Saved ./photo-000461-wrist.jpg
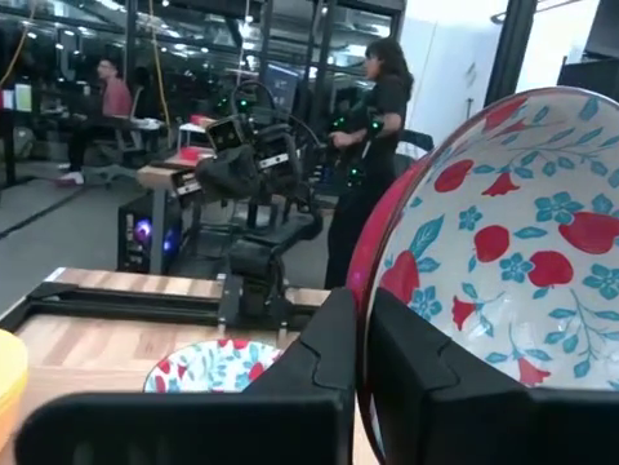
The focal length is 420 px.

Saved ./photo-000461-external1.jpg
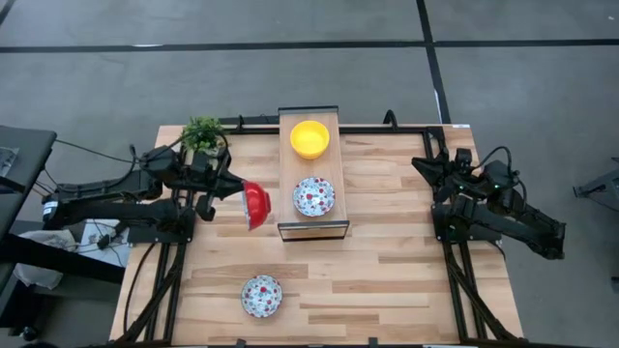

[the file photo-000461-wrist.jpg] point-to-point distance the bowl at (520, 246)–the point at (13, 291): 280cm
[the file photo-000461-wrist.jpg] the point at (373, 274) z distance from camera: 9cm
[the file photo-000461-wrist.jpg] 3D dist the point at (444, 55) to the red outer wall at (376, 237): 404cm
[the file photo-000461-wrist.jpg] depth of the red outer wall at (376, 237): 10cm
